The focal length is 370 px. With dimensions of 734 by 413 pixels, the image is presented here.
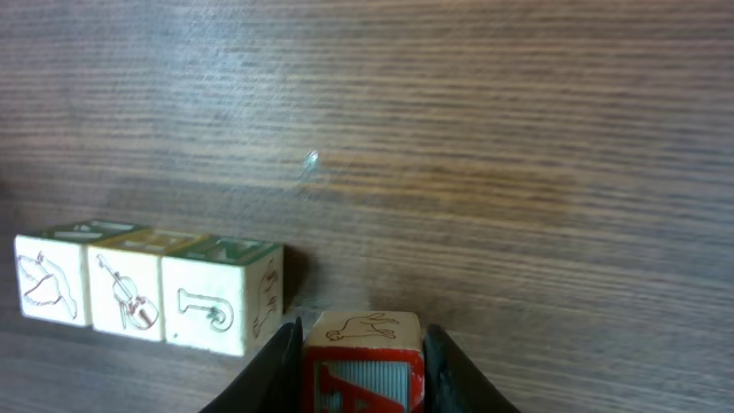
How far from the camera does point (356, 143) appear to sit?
129 millimetres

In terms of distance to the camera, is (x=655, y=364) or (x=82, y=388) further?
(x=82, y=388)

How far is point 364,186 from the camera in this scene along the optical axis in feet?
0.43

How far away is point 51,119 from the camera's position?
15.5 cm

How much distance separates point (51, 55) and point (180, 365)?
0.14 m

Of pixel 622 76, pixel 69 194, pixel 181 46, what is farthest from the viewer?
pixel 69 194

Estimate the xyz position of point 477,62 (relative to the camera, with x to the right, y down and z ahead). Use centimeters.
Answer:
(3.6, -4.5, 11.8)

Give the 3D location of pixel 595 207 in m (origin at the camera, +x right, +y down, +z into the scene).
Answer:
(0.073, 0.001, 0.117)

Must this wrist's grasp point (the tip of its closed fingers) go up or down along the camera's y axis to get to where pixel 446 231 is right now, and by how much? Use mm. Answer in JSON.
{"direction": "up", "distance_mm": 26}

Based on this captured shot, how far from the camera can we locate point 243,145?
0.453 ft

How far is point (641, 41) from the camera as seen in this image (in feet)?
0.35

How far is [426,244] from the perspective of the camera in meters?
0.13

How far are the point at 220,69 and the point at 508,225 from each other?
11.6cm

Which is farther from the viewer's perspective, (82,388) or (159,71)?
(82,388)

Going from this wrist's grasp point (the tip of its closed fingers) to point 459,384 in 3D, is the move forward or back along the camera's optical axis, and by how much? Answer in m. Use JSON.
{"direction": "back", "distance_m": 0.031}

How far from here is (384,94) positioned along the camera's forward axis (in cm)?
12.5

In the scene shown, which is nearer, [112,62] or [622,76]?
[622,76]

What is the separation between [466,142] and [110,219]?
14.7 centimetres

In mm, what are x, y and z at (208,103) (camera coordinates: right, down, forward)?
(-58, -38, 139)

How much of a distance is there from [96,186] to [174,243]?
54 millimetres

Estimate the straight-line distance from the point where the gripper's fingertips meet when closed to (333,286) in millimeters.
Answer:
46

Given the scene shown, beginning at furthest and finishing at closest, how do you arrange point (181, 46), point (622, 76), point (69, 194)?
1. point (69, 194)
2. point (181, 46)
3. point (622, 76)

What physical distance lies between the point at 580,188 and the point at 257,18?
0.12 meters

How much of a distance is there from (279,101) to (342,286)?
0.07 metres

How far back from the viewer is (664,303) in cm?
11.7

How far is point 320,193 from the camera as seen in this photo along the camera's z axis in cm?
13.5

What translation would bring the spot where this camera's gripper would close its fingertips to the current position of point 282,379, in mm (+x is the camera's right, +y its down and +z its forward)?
(-16, -1, -23)
